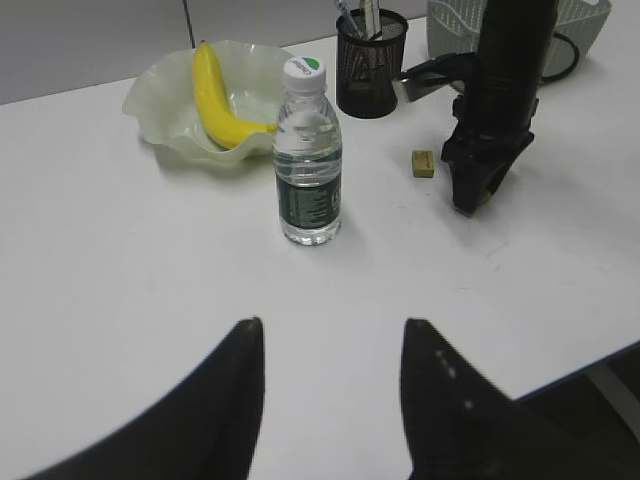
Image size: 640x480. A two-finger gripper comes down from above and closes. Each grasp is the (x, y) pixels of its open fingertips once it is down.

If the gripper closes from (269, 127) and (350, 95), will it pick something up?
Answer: Yes

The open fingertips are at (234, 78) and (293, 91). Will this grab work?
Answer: No

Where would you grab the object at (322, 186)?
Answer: [[268, 109], [344, 107]]

